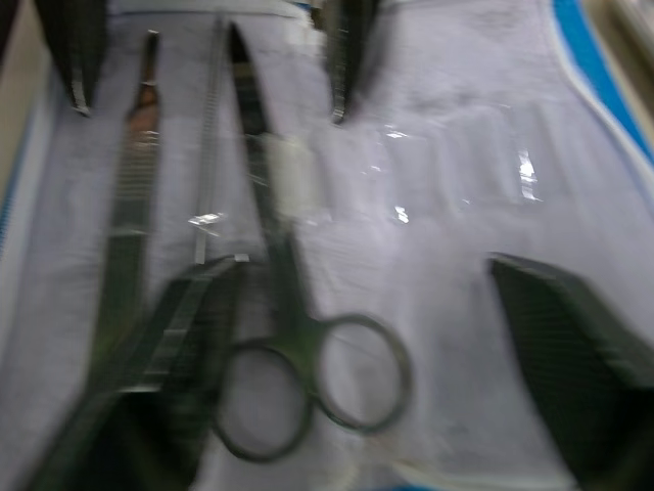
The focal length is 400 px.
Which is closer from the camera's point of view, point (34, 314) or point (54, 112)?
point (34, 314)

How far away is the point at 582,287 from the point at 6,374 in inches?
4.99

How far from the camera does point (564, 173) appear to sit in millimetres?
135

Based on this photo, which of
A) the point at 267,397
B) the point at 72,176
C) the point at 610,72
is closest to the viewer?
the point at 267,397

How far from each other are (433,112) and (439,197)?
35 millimetres

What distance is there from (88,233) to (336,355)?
0.258 feet

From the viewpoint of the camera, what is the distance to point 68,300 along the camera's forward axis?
0.105 metres

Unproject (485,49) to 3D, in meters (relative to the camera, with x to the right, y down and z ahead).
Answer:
(0.064, -0.077, 0.159)

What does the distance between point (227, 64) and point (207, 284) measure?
0.325 feet

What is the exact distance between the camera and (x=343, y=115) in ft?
0.438

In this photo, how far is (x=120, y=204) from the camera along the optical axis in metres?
0.117

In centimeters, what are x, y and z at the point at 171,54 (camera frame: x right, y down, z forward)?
(-5.7, -6.8, 14.3)

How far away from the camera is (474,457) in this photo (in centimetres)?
9.6

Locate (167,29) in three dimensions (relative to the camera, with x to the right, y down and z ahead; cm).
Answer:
(-6.1, -8.1, 14.9)

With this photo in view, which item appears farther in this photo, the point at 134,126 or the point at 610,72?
the point at 610,72

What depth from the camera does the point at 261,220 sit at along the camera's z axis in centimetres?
11.7

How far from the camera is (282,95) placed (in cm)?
13.8

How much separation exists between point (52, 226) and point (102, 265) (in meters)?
0.019

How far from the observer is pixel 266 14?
0.518 feet

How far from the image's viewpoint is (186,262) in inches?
4.31

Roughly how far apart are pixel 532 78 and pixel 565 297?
0.117 metres

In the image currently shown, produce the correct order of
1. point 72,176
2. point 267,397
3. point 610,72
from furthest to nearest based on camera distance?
1. point 610,72
2. point 72,176
3. point 267,397

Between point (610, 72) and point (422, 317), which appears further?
point (610, 72)
